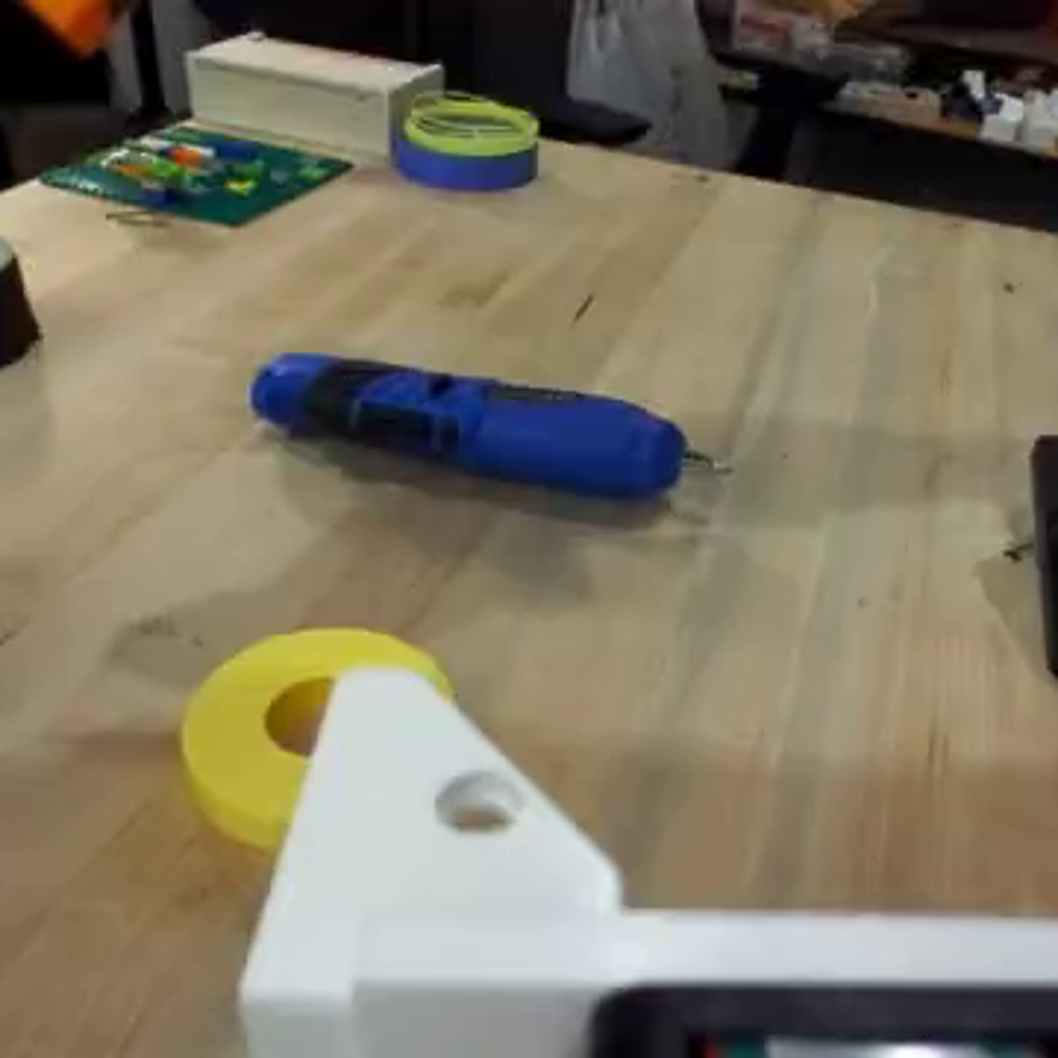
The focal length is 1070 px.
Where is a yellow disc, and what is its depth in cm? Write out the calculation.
Location: (286, 721)
Endpoints: (198, 800), (389, 635)
Size in pixels = √((389 - 198)² + (800 - 635)²) = 252 px
True size ≈ 8.7 cm
Depth = focal length × true size / size in pixels = 1070 × 8.7 / 252 = 36.9 cm
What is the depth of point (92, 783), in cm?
34.5
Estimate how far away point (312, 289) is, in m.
0.663
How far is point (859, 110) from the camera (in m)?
1.805
